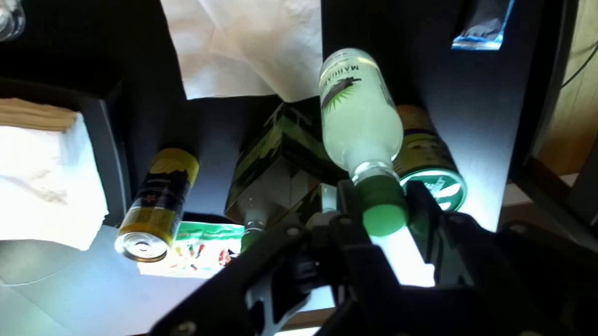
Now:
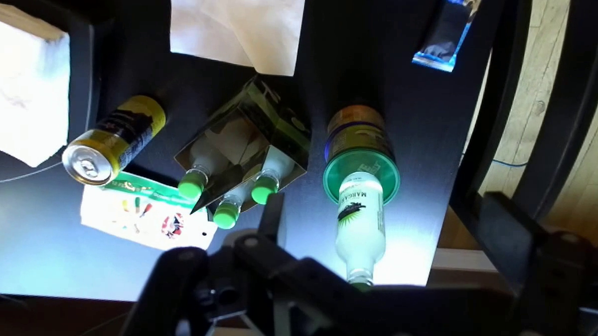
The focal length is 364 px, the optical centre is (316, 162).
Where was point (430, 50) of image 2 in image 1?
[472, 32]
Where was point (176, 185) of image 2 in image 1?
[223, 220]
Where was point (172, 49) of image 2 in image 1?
[189, 97]
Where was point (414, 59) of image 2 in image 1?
[454, 45]
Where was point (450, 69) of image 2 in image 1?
[497, 47]
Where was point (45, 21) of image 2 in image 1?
[53, 105]
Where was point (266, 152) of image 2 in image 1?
[319, 193]
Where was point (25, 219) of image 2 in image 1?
[87, 278]
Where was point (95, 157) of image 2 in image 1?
[147, 238]
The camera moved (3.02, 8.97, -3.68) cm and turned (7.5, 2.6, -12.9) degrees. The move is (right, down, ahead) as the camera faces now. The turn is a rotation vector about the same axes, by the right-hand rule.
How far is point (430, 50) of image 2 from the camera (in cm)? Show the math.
Same point in image 1: (472, 32)
Lens distortion: small
With the camera's turn undone = (472, 32) rotated by (-7.5, -2.6, 12.9) degrees = (467, 119)
Parallax in y = 119 - 50 = 69 px
Pixels from centre = 119 - 162 = -43 px
Depth = (focal length * move down - pixels from centre * move ahead) / parallax = (364 * 8.97 - (-43) * (-3.68)) / 69 = (3265.08 - 158.24) / 69 = 3106.84 / 69 = 45.0 cm
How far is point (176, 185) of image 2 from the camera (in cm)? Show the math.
Same point in image 1: (223, 220)
Lens distortion: small
With the camera's turn undone = (223, 220) rotated by (-7.5, -2.6, 12.9) degrees = (186, 246)
Parallax in y = 246 - 185 = 61 px
Pixels from centre = 246 - 162 = 84 px
Depth = (focal length * move down - pixels from centre * move ahead) / parallax = (364 * 8.97 - 84 * (-3.68)) / 61 = (3265.08 - (-309.12)) / 61 = 3574.2 / 61 = 58.6 cm
